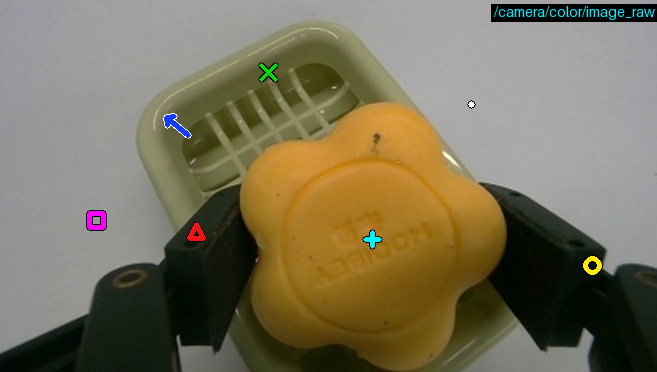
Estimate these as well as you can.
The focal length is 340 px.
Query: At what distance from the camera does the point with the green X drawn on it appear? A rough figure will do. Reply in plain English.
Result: I'd say 123 millimeters.
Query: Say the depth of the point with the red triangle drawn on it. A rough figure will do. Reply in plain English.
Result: 71 millimeters or so.
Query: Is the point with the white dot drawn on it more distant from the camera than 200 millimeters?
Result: no
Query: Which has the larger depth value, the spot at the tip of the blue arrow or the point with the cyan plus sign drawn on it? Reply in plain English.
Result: The spot at the tip of the blue arrow, it's more distant.
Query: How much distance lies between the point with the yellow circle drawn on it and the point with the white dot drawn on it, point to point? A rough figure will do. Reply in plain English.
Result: Estimated: 100 millimeters.
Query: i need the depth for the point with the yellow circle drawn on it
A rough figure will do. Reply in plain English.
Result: Around 65 millimeters.
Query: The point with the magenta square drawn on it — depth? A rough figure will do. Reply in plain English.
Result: The camera is 131 millimeters from the point with the magenta square drawn on it.
